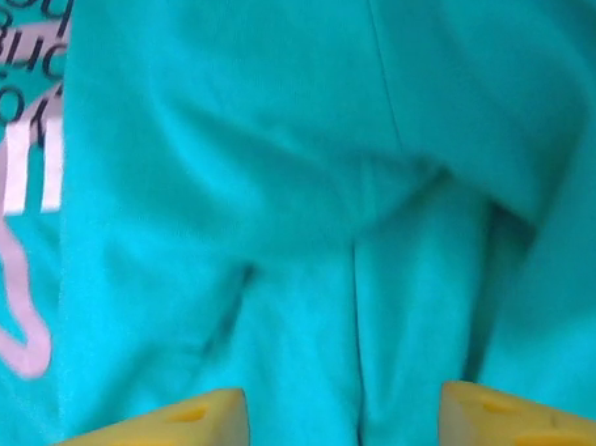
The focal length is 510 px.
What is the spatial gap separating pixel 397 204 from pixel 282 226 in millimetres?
30

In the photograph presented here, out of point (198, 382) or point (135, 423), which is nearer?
point (135, 423)

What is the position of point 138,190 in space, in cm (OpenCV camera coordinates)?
(-4.1, -0.9, 13.7)

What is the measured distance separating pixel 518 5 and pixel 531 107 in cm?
2.3

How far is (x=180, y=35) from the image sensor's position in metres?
0.123

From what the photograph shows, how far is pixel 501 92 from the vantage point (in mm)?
112

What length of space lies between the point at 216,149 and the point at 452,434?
3.36 inches

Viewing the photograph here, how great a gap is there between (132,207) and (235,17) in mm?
55

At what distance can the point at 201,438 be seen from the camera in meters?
0.073

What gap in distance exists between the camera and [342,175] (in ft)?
0.418

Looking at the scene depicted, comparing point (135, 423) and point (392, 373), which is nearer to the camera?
point (135, 423)

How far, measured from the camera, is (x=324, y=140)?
124 mm

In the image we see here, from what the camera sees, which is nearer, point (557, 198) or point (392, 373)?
point (557, 198)

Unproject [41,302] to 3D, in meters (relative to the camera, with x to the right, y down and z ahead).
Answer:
(-0.092, 0.029, 0.192)

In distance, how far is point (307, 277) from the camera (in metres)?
0.142

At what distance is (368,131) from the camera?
0.390ft

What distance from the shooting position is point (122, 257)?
142 millimetres

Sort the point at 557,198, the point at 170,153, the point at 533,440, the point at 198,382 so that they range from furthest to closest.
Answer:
the point at 198,382 → the point at 170,153 → the point at 557,198 → the point at 533,440

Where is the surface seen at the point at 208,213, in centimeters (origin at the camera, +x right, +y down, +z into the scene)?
(-2.3, -0.2, 13.5)

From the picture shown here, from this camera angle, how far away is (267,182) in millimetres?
130

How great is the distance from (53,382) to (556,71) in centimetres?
19.1

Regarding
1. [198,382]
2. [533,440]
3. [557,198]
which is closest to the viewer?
[533,440]

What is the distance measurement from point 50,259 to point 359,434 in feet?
0.392
